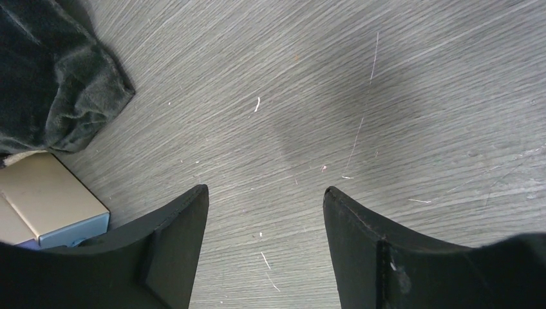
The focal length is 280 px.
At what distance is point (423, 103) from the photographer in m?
0.164

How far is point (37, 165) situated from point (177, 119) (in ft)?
0.873

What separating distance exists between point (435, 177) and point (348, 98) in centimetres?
7.3

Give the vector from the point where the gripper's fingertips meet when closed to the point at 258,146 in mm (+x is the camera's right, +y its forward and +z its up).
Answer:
(-6, 80, 27)

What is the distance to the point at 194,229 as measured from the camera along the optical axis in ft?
0.405

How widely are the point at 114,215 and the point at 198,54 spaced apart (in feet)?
0.817

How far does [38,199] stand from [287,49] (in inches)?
13.82

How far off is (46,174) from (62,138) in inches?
3.40

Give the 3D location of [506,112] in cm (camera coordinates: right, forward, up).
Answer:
(12.6, 14.6, 2.4)

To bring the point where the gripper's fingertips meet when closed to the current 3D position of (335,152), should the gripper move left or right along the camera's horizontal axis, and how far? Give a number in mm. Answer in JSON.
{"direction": "right", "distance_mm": 50}

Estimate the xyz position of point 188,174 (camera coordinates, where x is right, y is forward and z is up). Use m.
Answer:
(-0.081, 0.277, -0.016)

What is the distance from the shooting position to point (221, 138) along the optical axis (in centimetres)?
24.7

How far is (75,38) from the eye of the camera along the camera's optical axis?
0.294 m

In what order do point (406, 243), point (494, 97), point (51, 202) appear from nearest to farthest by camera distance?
point (406, 243)
point (494, 97)
point (51, 202)

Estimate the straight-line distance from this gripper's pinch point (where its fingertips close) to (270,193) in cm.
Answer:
8.3

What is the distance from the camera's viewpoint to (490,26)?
0.468 ft

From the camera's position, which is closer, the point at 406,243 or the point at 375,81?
the point at 406,243

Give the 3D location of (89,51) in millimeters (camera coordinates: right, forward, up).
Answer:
(-189, 288, 112)

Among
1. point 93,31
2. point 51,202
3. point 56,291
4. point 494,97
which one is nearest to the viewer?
point 56,291

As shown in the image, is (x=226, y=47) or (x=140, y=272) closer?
(x=140, y=272)

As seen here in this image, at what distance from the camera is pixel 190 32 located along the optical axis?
0.241m

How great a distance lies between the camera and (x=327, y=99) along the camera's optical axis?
193 millimetres

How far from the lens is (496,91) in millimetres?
146

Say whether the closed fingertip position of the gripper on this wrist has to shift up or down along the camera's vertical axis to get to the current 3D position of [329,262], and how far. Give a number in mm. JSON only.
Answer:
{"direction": "down", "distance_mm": 63}

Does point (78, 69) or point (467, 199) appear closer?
point (467, 199)

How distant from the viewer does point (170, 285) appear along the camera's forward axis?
0.311 ft

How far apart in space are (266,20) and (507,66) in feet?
0.490
